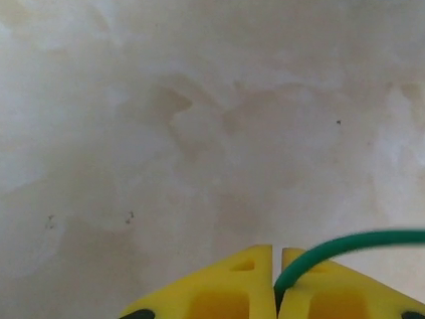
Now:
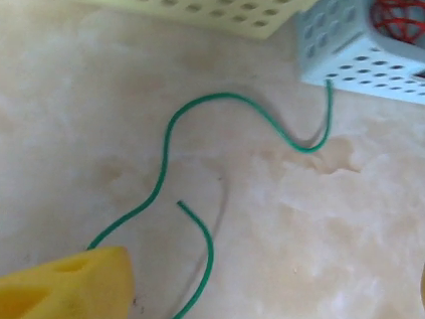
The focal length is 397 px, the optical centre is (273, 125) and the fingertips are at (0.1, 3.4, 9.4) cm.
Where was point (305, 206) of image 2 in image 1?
out of view
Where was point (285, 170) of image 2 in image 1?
out of view
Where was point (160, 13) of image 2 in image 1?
out of view
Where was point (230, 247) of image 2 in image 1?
[343, 227]
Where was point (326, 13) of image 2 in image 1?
out of view
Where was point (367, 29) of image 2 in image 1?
out of view
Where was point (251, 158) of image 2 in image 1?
[387, 94]
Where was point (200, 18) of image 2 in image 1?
out of view
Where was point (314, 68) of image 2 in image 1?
out of view
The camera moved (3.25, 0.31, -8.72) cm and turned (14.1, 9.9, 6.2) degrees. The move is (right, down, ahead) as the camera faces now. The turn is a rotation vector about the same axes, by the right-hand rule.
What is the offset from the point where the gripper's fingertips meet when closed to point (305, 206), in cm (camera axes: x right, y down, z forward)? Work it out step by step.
Match in image 1: out of view, so can't triangulate
Estimated depth ≈ 25.9 cm
Right of the camera = (x − centre x) × depth ÷ focal length = (305 − 273) × 25.9 ÷ 397 = 2.1 cm
Down from the camera = (y − centre y) × depth ÷ focal length = (206 − 125) × 25.9 ÷ 397 = 5.3 cm
From the fingertips = (right, down, depth) − fingertips = (2.1, 5.3, 25.9) − (0.1, 3.4, 9.4) = (2.0, 1.9, 16.5) cm
Would the fingertips close on that exact spot? no
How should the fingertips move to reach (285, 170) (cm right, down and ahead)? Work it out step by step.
Match in image 1: out of view, so can't triangulate
Estimated depth ≈ 26.1 cm
Right of the camera = (x − centre x) × depth ÷ focal length = (285 − 273) × 26.1 ÷ 397 = 0.8 cm
Down from the camera = (y − centre y) × depth ÷ focal length = (170 − 125) × 26.1 ÷ 397 = 3.0 cm
From the fingertips = (right, down, depth) − fingertips = (0.8, 3.0, 26.1) − (0.1, 3.4, 9.4) = (0.7, -0.4, 16.7) cm
Would the fingertips close on that exact spot? no
